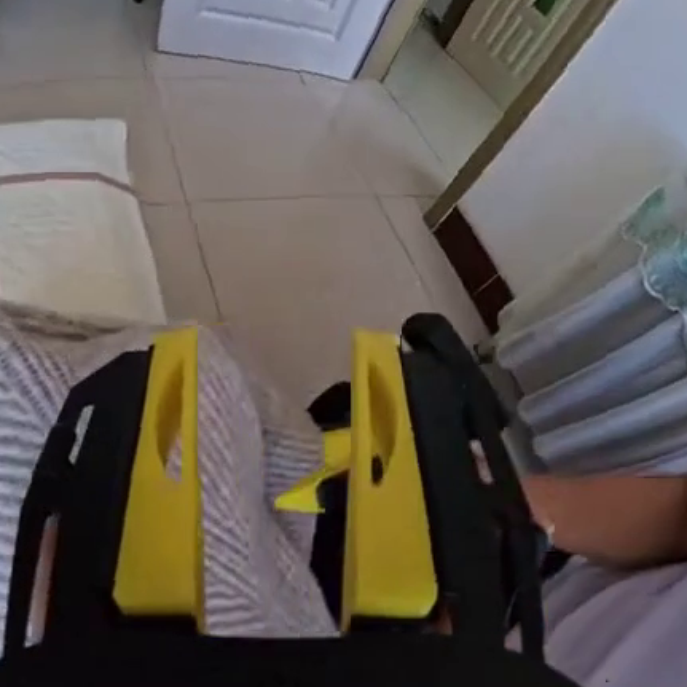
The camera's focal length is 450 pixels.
The actual distance between the spot at (80, 525) and the spot at (440, 270) is close to 163 cm.
Relative to the camera, the spot at (474, 286) sits at a depth of 152 cm.
Looking through the camera, the spot at (279, 144) is about 158 cm away.
